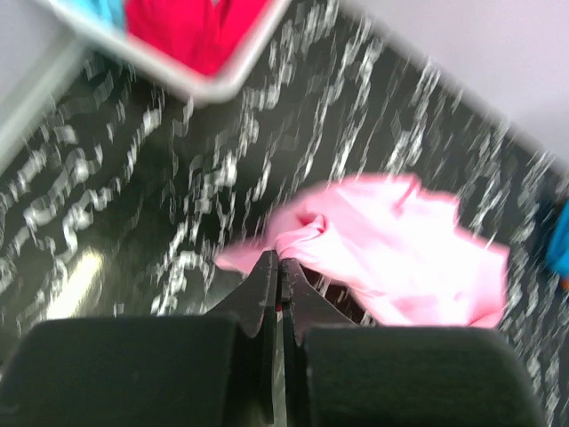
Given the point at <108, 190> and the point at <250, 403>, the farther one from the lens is the point at <108, 190>.
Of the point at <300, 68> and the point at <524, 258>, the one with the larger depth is the point at <524, 258>.
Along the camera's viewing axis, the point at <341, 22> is 25 in out.
